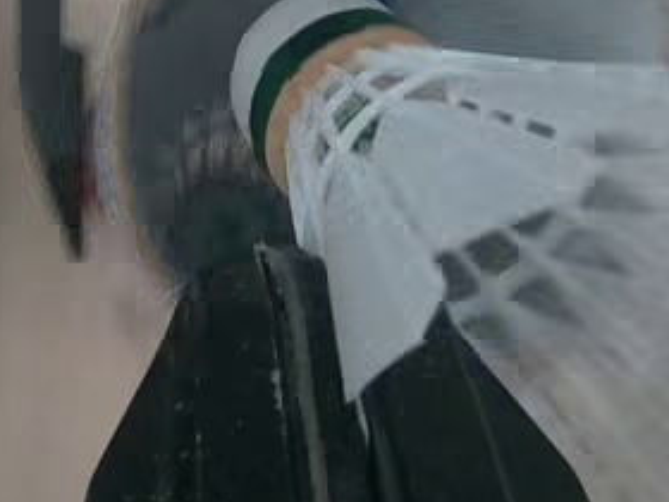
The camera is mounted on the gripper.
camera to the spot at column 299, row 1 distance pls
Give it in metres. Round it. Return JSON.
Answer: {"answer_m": 0.12}
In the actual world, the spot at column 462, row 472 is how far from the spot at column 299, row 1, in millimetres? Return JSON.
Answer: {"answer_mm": 74}
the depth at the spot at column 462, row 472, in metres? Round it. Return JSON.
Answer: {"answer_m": 0.06}
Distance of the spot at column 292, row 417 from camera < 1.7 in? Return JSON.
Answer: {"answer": false}
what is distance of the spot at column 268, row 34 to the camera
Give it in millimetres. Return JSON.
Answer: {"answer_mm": 116}
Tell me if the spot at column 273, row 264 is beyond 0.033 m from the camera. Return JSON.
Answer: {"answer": true}
